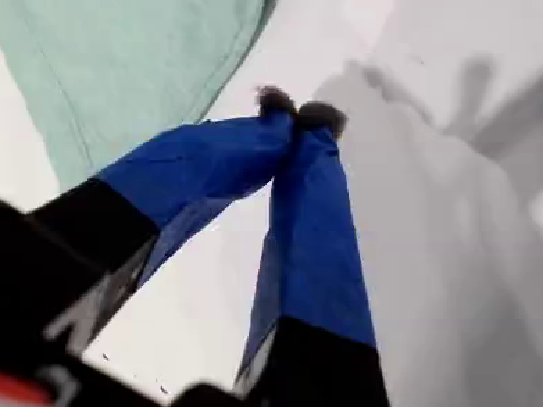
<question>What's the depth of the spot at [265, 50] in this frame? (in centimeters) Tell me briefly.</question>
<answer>25.4 cm or so.</answer>
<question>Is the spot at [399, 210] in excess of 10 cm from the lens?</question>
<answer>Yes</answer>
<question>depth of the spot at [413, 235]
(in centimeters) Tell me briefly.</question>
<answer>Depth: 21.8 cm.</answer>
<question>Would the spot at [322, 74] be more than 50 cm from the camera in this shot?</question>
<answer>No</answer>
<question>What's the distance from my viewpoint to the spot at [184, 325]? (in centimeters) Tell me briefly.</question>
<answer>Depth: 29.4 cm.</answer>
